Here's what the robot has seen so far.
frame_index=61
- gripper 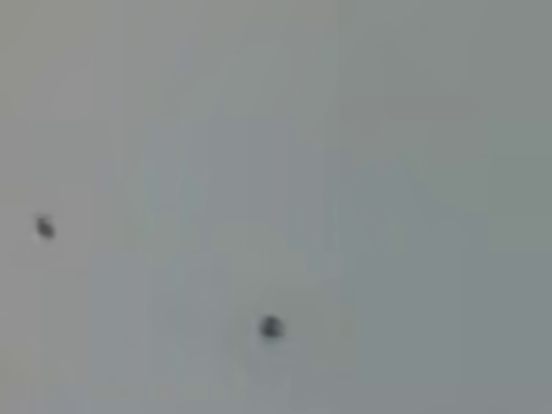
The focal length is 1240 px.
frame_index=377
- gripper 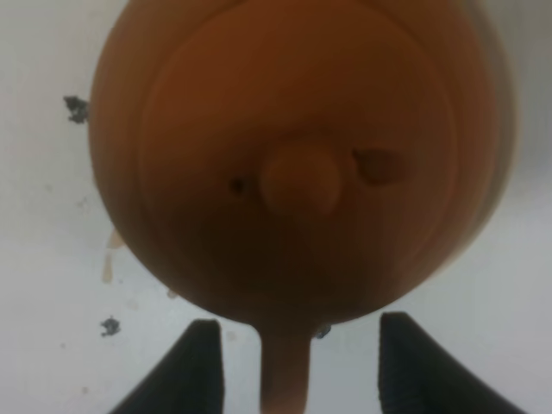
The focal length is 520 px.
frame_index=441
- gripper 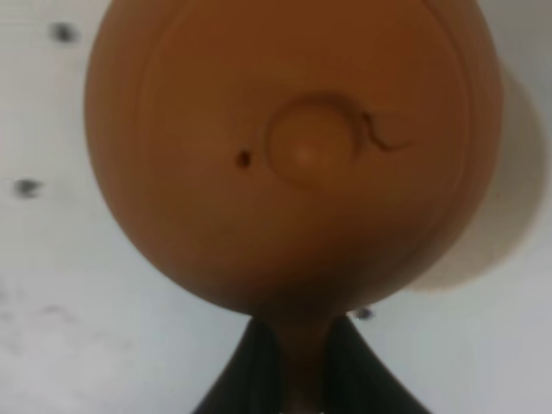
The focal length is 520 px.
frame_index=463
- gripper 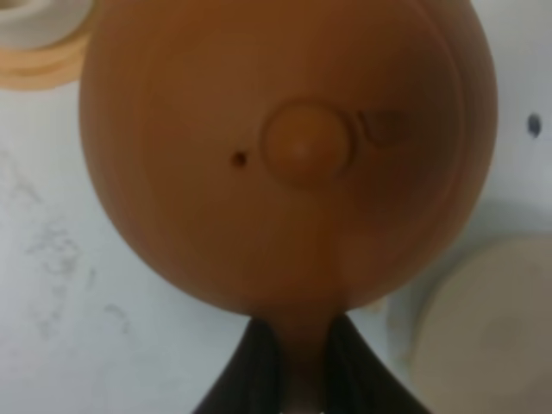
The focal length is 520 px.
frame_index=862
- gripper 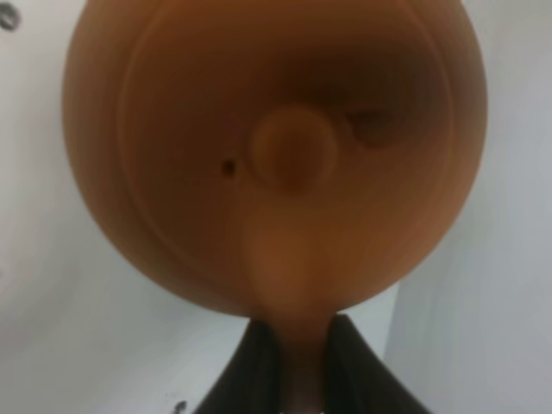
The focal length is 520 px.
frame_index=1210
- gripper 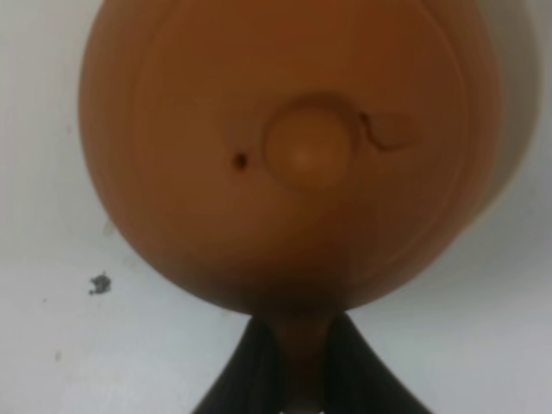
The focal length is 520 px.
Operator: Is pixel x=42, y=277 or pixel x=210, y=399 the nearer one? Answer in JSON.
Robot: {"answer": "pixel x=210, y=399"}
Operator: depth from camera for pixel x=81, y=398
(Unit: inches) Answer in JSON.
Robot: {"answer_in": 6.7}
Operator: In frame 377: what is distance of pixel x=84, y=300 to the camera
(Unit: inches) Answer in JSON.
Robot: {"answer_in": 7.0}
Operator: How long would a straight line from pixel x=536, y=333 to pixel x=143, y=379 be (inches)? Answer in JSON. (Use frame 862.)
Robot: {"answer_in": 10.6}
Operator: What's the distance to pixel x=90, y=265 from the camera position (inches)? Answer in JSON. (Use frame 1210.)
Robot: {"answer_in": 6.7}
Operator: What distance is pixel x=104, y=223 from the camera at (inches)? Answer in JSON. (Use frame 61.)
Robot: {"answer_in": 17.7}
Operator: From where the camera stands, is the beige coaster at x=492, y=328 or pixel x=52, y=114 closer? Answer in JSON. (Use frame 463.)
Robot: {"answer": "pixel x=52, y=114"}
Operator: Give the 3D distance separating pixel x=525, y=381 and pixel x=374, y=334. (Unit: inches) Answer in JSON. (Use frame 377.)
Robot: {"answer_in": 2.0}
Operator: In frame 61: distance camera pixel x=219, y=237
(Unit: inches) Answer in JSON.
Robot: {"answer_in": 17.2}
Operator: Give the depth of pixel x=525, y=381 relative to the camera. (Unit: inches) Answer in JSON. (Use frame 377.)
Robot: {"answer_in": 6.7}
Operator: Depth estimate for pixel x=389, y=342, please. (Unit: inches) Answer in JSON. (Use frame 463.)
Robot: {"answer_in": 9.0}
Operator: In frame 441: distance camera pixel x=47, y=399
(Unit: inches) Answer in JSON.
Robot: {"answer_in": 9.5}
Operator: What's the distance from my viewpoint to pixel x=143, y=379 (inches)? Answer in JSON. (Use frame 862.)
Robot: {"answer_in": 8.9}
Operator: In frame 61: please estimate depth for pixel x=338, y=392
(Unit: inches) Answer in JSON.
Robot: {"answer_in": 16.1}
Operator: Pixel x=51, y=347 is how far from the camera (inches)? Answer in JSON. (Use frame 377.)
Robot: {"answer_in": 7.2}
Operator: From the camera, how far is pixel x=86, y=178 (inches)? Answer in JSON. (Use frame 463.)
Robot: {"answer_in": 7.7}
